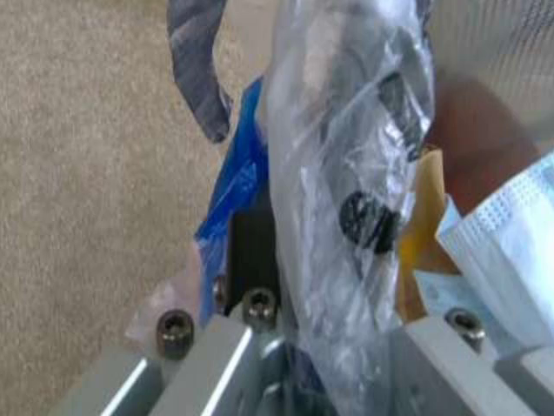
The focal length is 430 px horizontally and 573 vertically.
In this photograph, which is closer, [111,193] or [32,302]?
[32,302]

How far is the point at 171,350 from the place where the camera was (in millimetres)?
91

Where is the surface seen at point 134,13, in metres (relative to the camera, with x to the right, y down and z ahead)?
(-0.180, -0.184, 0.520)

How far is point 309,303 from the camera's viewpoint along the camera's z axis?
9.2 centimetres

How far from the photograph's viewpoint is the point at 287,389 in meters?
0.098

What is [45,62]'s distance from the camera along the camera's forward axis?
1.472 ft

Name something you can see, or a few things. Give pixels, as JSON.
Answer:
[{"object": "clear bag liner", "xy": [343, 174]}]

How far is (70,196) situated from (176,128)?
0.446ft

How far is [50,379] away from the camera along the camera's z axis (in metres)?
0.364

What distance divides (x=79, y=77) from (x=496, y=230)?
1.450 ft

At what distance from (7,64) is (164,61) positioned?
0.568 ft

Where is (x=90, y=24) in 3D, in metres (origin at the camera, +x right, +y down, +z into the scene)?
(-0.222, -0.164, 0.487)

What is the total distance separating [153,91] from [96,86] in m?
0.065

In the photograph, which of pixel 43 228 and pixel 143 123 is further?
pixel 143 123

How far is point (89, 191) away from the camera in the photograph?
1.408 ft

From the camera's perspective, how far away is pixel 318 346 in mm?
91

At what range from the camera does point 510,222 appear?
0.524ft

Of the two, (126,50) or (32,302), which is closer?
(32,302)
